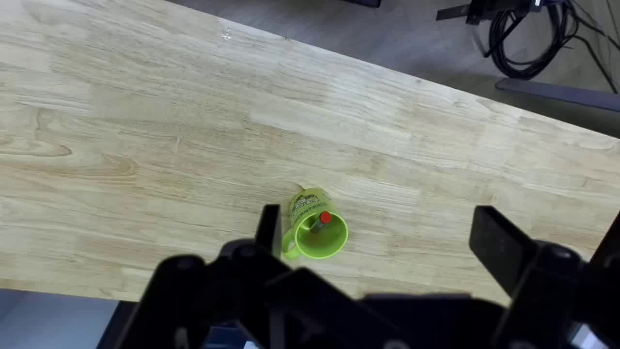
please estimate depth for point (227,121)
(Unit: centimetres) 56.6 centimetres
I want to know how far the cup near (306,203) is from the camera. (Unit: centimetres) 58.1 centimetres
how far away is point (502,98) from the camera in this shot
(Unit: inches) 63.1 inches
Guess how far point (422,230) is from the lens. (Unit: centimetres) 70.1 centimetres
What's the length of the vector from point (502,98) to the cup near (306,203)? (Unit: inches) 55.0 inches
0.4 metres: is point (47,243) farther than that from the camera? yes
